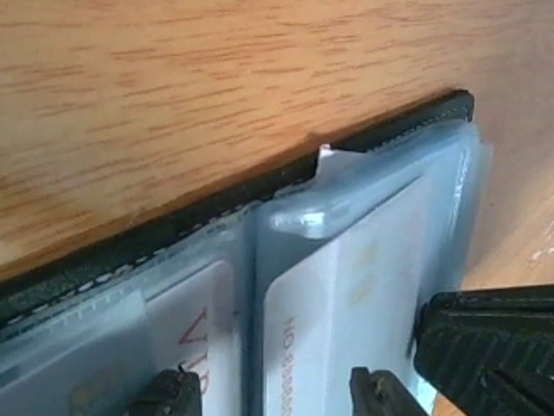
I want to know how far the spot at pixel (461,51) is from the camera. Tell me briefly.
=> Roughly 15.8 cm.
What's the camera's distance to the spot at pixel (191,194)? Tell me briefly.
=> Maybe 9.8 cm.
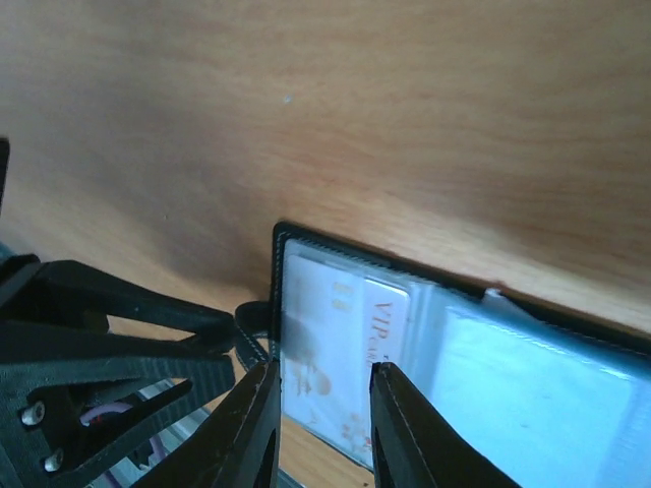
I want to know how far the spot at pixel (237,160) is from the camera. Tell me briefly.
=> Roughly 18.1 cm.
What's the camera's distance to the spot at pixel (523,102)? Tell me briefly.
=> Maybe 10.8 cm.
